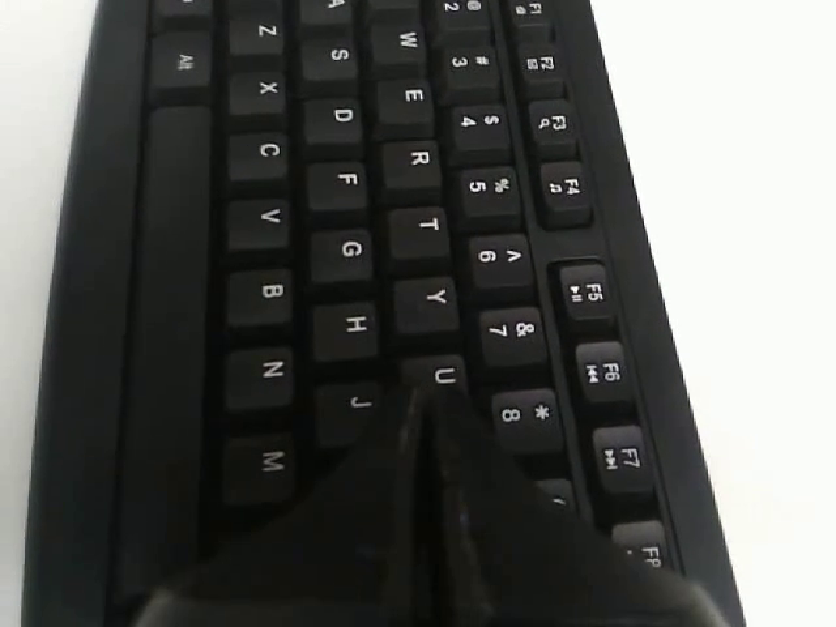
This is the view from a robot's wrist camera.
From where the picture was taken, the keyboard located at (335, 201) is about 6.2 inches away.
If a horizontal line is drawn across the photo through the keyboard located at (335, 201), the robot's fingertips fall below it.
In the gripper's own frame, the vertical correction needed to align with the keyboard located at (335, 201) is 1.5 inches up.
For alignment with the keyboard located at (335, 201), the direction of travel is left.
